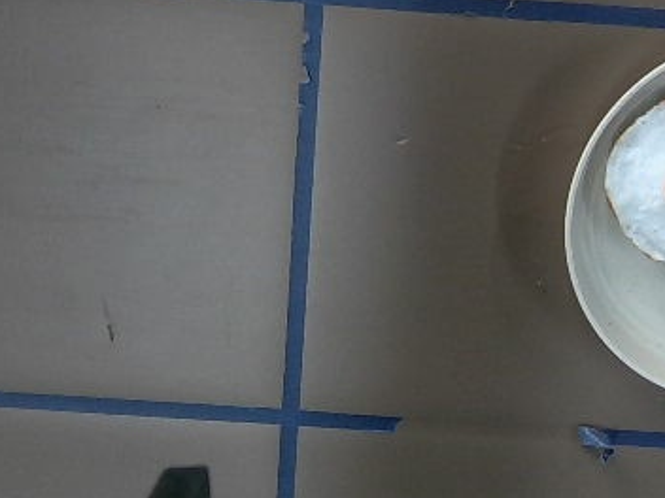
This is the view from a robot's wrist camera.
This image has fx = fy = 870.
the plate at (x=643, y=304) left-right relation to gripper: right
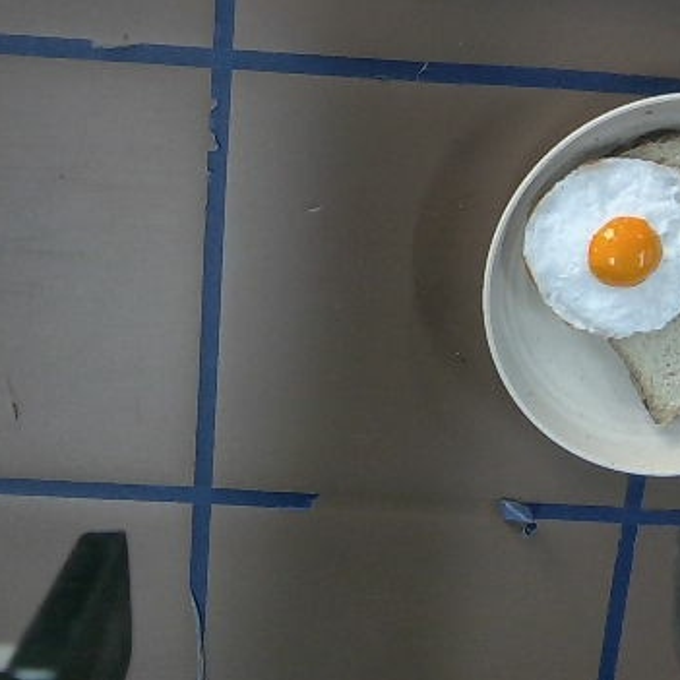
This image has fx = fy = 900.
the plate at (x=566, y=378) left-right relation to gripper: right
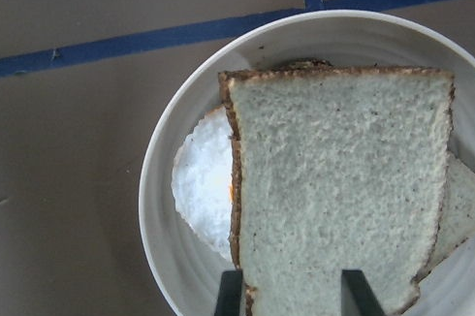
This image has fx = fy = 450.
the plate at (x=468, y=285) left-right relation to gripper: right
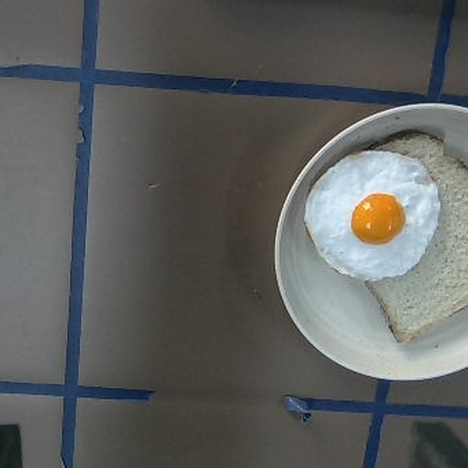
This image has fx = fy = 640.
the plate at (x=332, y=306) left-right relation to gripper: right
